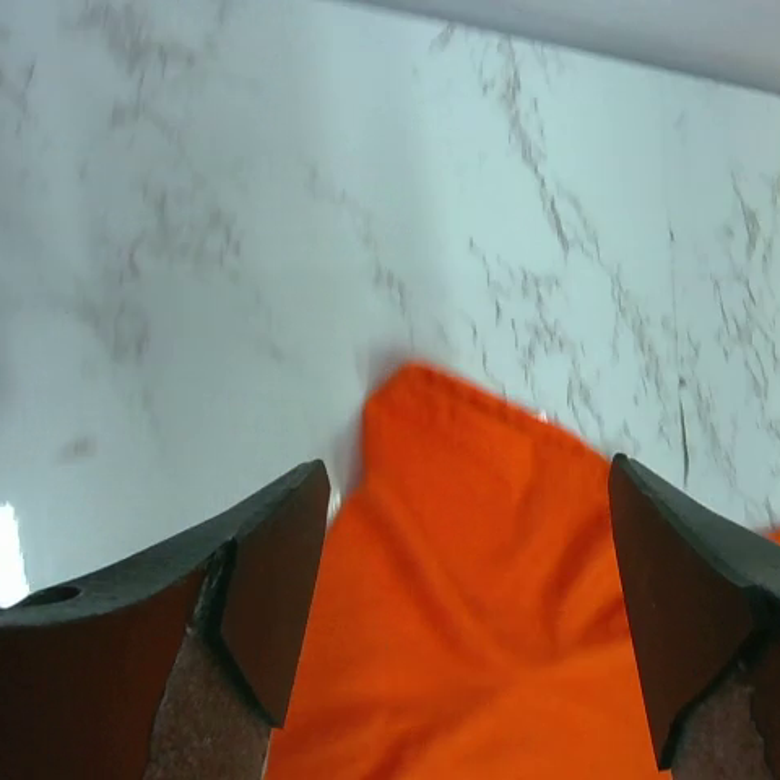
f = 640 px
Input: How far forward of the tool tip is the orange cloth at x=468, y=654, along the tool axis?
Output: roughly 13 millimetres
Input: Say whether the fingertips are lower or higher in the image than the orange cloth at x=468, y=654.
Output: higher
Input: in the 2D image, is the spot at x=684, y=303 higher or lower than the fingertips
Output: higher
